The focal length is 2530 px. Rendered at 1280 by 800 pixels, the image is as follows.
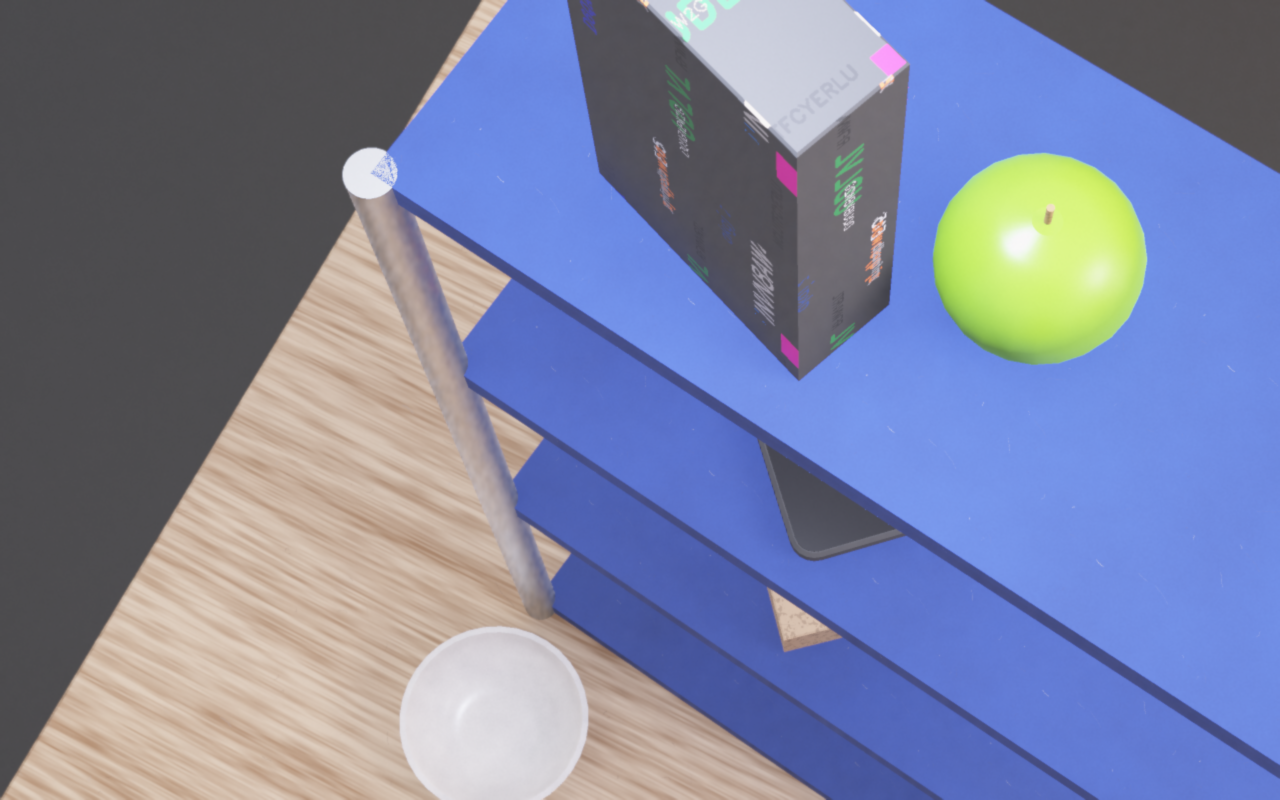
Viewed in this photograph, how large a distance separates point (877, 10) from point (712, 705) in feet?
1.894

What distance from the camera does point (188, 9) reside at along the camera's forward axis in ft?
7.477

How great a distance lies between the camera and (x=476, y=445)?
1.089 m

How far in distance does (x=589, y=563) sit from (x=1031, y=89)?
0.426 metres

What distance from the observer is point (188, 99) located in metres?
2.250

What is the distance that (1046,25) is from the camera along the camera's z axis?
222.1cm

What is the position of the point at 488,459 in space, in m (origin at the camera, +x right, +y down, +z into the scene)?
(-0.066, 0.026, 1.111)

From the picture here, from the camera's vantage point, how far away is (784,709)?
52.77 inches

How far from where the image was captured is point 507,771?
4.427ft

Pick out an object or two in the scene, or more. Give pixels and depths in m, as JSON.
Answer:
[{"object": "bowl", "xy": [494, 717], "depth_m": 1.359}]

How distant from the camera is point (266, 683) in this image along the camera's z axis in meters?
1.377

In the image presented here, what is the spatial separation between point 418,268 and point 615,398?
134 millimetres

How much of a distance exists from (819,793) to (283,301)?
981 mm

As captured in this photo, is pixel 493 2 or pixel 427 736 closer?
pixel 427 736

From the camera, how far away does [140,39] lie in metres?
2.272

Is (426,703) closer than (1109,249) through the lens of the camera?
No

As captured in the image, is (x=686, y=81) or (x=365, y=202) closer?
(x=686, y=81)

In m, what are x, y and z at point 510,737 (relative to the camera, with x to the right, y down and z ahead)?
(-0.069, 0.180, 1.355)
